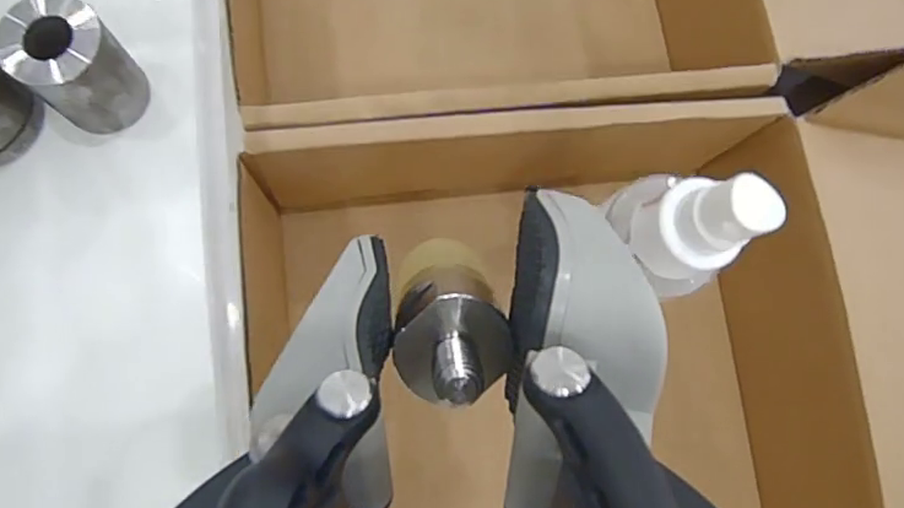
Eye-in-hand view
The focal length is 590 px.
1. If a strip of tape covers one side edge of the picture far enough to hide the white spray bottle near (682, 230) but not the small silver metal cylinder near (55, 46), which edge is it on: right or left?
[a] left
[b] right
b
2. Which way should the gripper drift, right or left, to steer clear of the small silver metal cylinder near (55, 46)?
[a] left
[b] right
b
